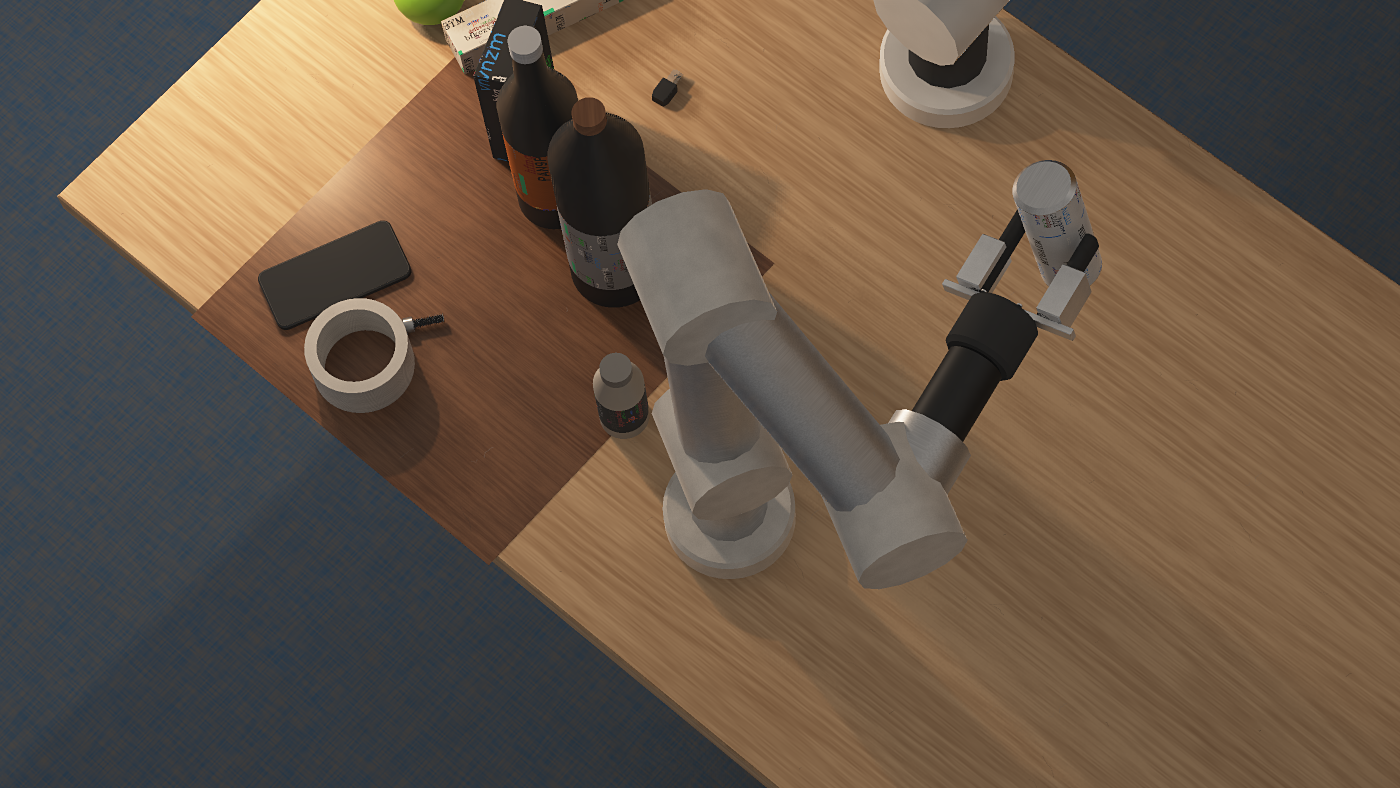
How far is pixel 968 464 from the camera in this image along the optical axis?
2.779m

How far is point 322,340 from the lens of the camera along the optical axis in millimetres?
2829

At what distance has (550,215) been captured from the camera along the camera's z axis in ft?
9.423

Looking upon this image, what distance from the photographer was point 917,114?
114.51 inches

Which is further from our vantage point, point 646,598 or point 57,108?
point 57,108

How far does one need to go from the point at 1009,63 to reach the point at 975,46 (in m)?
0.075

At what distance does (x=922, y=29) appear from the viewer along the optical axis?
2.780 metres

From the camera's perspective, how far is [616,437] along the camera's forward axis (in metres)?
2.806

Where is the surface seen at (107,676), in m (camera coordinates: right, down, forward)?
(-0.711, 0.339, 3.539)

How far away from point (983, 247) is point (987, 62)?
0.506 meters

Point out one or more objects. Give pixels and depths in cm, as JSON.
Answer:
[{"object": "bolt", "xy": [421, 322], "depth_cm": 285.5}, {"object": "can", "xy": [1053, 217], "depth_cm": 239.6}]

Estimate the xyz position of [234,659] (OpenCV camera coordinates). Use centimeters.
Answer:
(-55.9, 31.9, 353.9)

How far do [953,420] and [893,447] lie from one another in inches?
2.44

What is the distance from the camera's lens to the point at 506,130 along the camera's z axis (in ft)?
8.997

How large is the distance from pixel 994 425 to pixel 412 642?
100.7 cm

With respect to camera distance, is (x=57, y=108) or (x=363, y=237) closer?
(x=363, y=237)

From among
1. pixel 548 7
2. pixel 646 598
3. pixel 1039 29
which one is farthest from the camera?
pixel 1039 29

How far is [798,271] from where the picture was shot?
2.868 m
